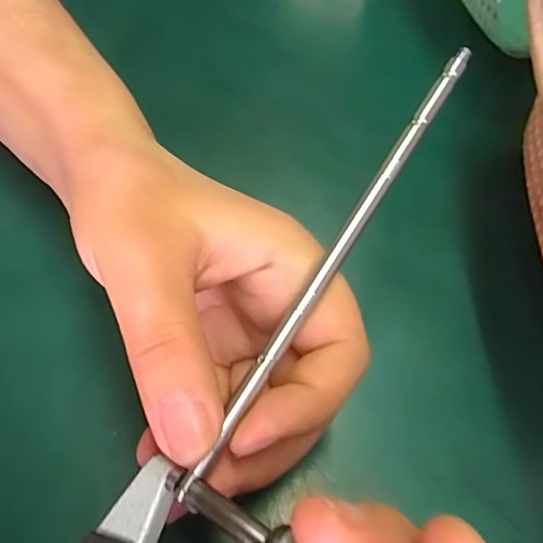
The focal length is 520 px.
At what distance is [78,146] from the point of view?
0.536 feet

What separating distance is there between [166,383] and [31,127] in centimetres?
12.1

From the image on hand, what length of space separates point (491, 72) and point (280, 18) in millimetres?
380

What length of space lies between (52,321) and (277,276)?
0.107m

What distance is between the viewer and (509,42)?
28.3 centimetres

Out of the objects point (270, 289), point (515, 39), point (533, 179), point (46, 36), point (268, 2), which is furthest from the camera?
point (268, 2)

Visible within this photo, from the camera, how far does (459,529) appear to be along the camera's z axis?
92 mm

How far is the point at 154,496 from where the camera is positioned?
127 mm

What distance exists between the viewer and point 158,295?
12.9cm

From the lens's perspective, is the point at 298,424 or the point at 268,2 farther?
the point at 268,2

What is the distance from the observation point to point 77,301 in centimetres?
21.0

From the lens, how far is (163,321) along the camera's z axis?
12.7 centimetres

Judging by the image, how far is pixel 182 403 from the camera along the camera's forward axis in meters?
0.125

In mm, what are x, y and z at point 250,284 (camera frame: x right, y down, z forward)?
(-6, 4, 154)

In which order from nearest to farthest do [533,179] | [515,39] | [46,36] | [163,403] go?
[163,403] → [46,36] → [533,179] → [515,39]

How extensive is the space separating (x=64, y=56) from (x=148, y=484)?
15.8cm

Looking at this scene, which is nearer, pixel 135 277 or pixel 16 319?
pixel 135 277

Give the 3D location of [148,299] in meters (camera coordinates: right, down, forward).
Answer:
(-0.030, 0.007, 0.128)

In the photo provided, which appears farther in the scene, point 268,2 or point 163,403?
point 268,2

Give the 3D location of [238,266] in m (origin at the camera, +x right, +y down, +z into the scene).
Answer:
(-0.010, -0.001, 0.149)

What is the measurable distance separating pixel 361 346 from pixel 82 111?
12.0cm

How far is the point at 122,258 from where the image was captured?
13.1cm

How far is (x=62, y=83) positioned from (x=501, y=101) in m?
0.224
